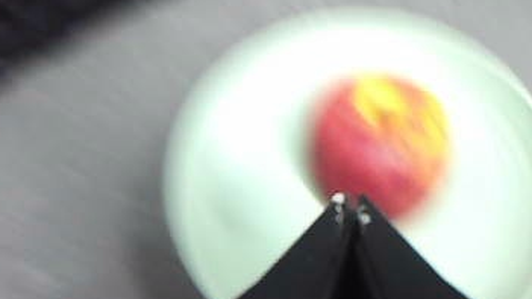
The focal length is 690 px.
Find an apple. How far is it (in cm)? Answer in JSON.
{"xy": [381, 143], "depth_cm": 34.2}
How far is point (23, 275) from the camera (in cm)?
34.4
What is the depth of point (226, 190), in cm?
36.3
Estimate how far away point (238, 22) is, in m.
0.446
